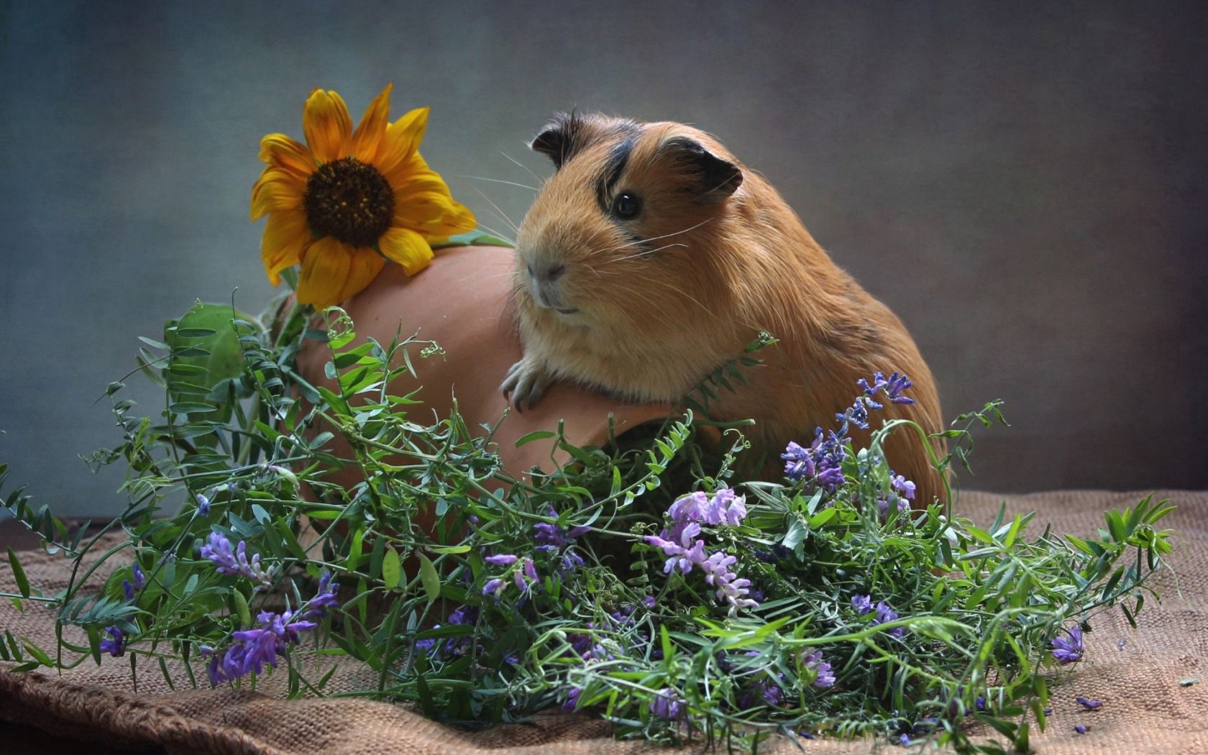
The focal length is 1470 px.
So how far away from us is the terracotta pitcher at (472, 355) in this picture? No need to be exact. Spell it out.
sixty-six centimetres

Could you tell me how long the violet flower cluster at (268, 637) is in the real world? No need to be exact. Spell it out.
five centimetres

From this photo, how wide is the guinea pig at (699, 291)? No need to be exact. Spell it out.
ten centimetres

